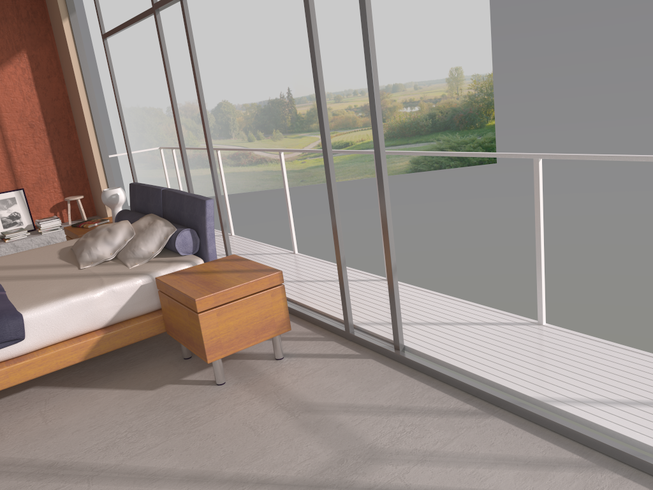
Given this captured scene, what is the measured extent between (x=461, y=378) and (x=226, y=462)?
123cm

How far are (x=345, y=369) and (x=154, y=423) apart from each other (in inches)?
42.6

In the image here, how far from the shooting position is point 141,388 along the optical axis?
336 centimetres

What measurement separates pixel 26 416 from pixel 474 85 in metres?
22.3

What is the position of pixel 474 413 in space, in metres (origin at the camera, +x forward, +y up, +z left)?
(2.70, -0.80, -0.71)

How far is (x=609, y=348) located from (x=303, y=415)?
1.64 m

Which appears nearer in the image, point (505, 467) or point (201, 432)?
point (505, 467)

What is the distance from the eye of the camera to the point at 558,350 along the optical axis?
9.91 ft

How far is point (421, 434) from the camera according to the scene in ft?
8.48

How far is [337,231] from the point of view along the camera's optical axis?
343 centimetres

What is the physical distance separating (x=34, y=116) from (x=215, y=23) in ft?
56.1

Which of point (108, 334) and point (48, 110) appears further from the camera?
point (48, 110)

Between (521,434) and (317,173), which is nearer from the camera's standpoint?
(521,434)

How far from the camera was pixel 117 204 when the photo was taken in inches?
211

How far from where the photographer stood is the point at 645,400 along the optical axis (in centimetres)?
250

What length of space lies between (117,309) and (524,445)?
2.47 metres

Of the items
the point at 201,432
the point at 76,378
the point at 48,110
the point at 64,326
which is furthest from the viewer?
the point at 48,110

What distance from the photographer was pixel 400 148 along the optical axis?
2365 cm

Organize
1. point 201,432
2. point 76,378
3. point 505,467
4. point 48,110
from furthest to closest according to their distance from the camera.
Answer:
point 48,110 > point 76,378 > point 201,432 > point 505,467

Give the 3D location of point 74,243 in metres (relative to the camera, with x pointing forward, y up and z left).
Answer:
(4.46, 0.01, 1.98)

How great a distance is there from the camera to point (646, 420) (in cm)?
237

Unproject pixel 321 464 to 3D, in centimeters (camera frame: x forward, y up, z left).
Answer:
(247, -96, 2)

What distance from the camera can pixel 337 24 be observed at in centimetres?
2246
